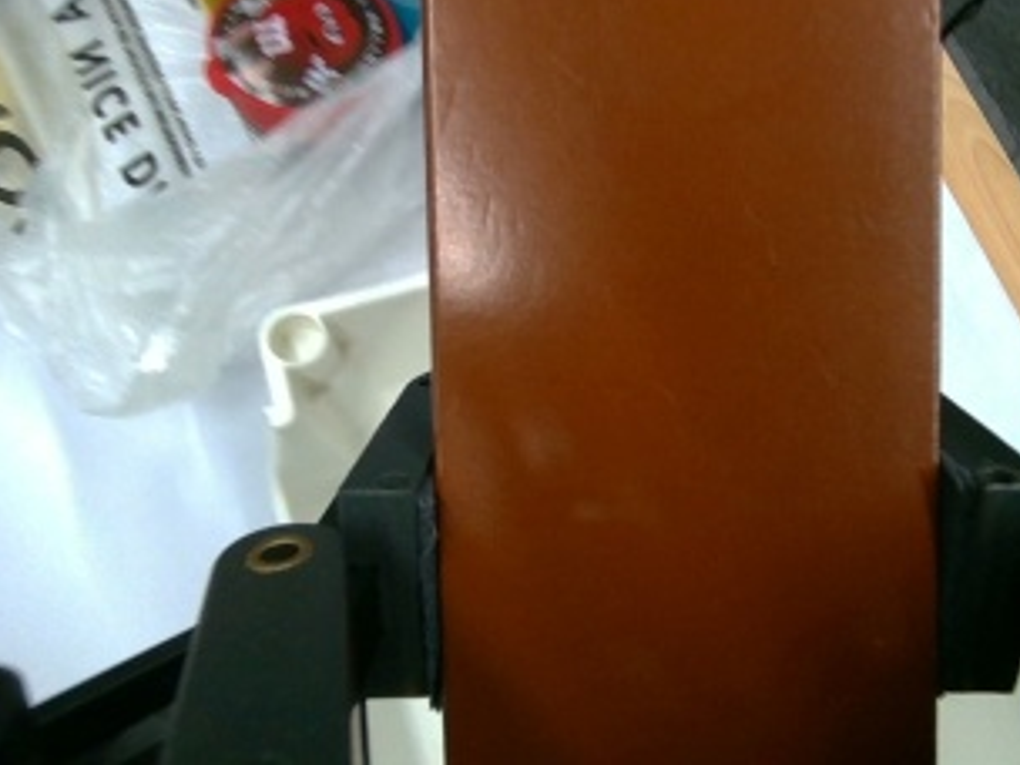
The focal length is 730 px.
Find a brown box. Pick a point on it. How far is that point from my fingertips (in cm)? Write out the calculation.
Where the fingertips would meet: pixel (653, 405), depth ≈ 11.2 cm
Brown box: pixel (682, 343), depth ≈ 7.1 cm
Ahead = object depth - fingertip depth = 7.1 - 11.2 = -4.1 cm
Right of the fingertips ≈ 0.0 cm
Down from the fingertips ≈ -0.8 cm
Total distance = sqrt(ahead^2 + right^2 + down^2) = sqrt((-4.1)^2 + 0.0^2 + (-0.8)^2) = 4.2 cm
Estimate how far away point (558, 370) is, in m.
0.071
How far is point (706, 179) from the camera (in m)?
0.070
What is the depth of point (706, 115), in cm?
7.0
